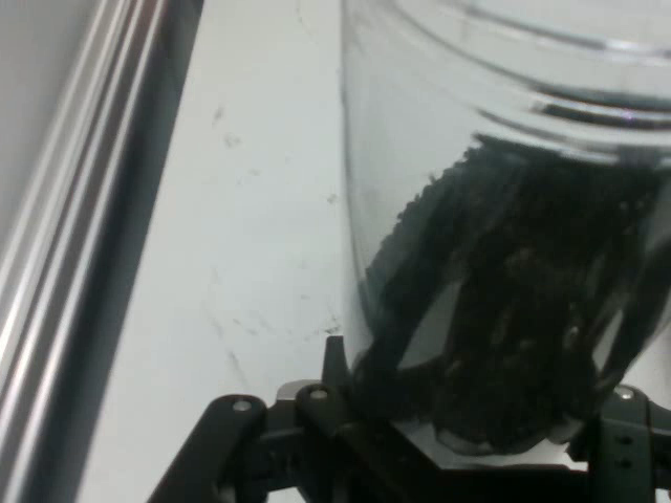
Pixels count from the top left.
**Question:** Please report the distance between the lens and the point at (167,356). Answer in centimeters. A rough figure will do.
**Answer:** 41 centimeters

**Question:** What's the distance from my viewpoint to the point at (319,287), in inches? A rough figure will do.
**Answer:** 15 inches

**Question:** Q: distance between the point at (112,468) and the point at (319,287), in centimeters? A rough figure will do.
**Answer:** 16 centimeters

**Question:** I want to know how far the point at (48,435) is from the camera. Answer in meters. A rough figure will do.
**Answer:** 0.51 meters

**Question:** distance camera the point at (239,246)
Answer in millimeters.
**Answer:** 433 millimeters

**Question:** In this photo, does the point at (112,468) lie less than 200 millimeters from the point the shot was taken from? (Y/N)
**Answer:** N

